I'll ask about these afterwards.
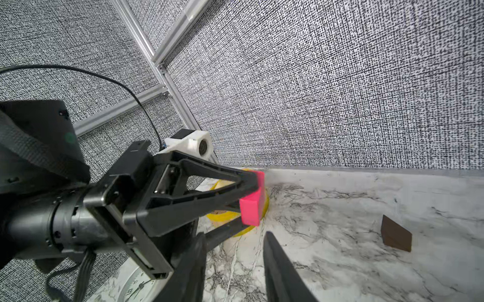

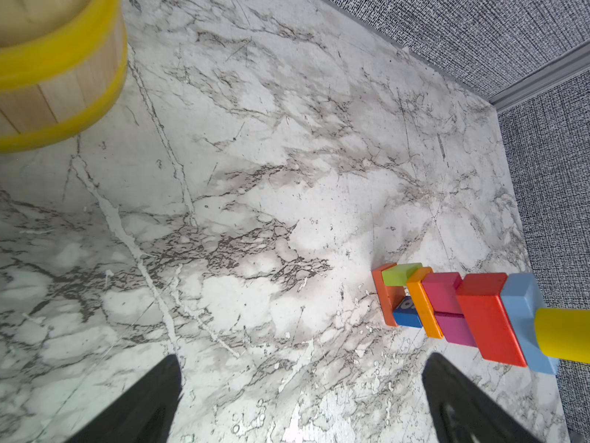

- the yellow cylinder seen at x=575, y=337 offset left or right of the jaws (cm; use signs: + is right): 16.9
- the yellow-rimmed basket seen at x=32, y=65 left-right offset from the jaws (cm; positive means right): -11.7
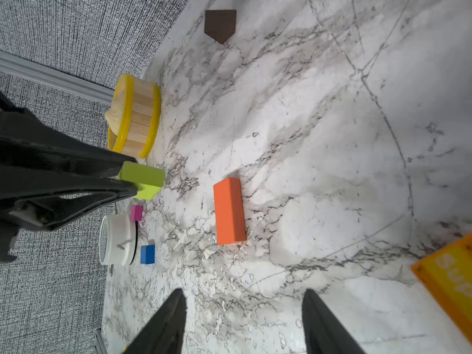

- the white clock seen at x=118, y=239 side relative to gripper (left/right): left
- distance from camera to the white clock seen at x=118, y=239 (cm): 43.9
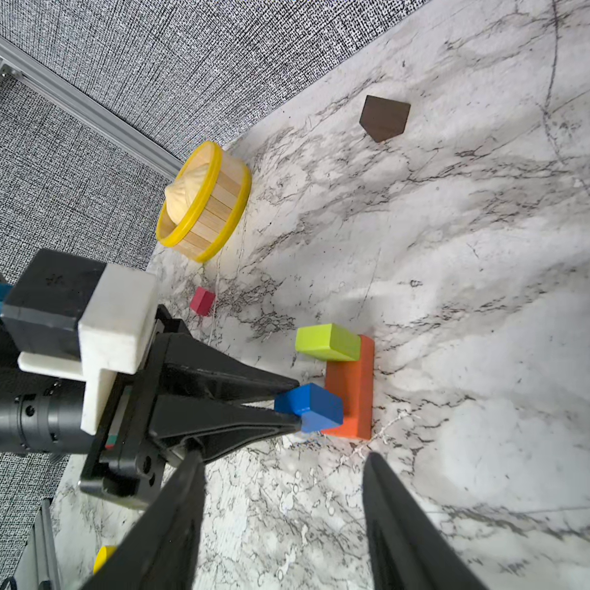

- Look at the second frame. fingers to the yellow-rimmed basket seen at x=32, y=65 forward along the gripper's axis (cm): 6.9
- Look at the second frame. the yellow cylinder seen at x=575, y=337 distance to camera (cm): 15.0
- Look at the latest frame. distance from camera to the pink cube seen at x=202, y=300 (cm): 42.3
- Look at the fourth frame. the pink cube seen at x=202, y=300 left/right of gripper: left
